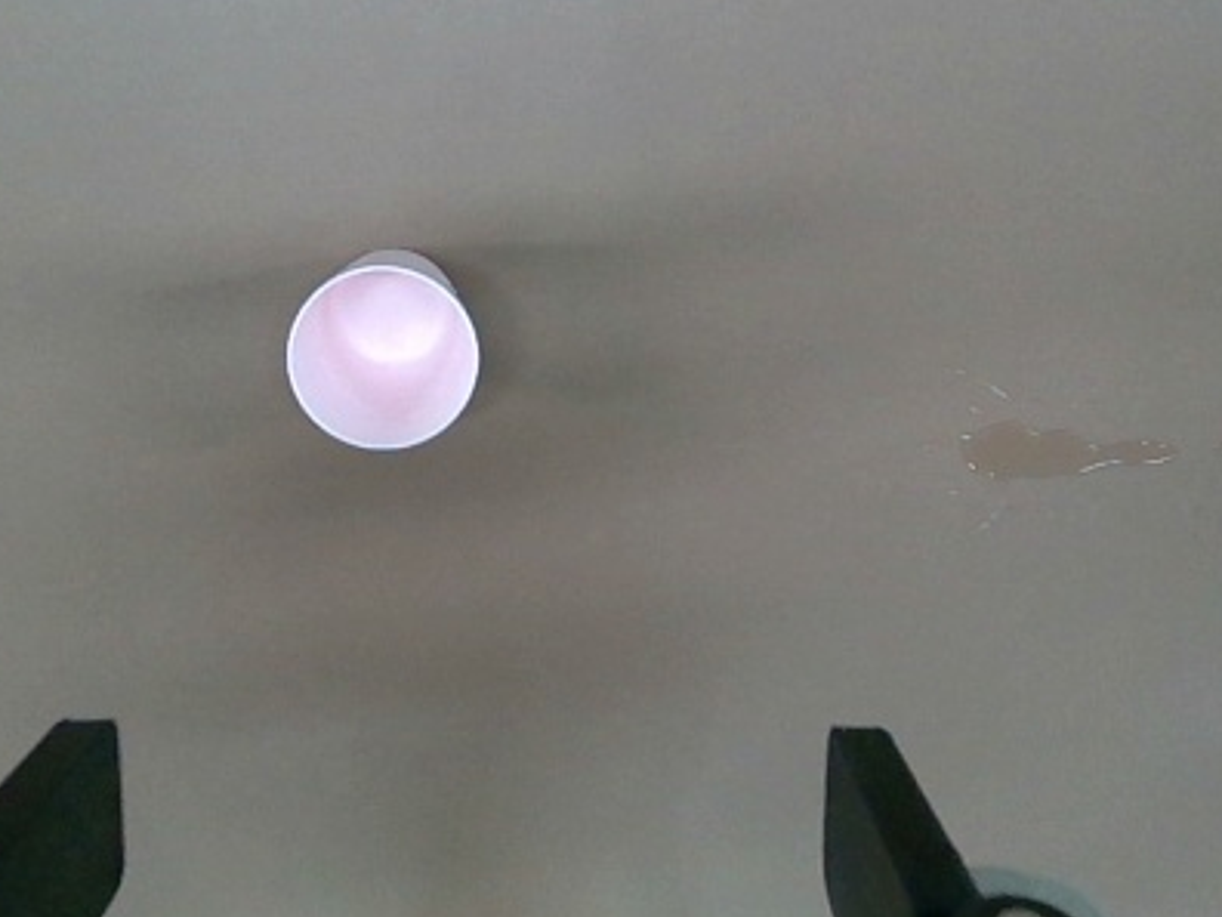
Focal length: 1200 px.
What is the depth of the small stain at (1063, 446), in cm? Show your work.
Physical size ≈ 10.5 cm
Opposite edges: (964, 453), (1161, 441)
Apparent size = √((1161 − 964)² + (453 − 441)²) = 197 px
Distance = focal length × physical size ÷ apparent size = 1200 × 10.5 ÷ 197 = 64.0 cm
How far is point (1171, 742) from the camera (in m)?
0.660
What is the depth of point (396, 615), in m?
0.600
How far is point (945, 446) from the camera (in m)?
0.602
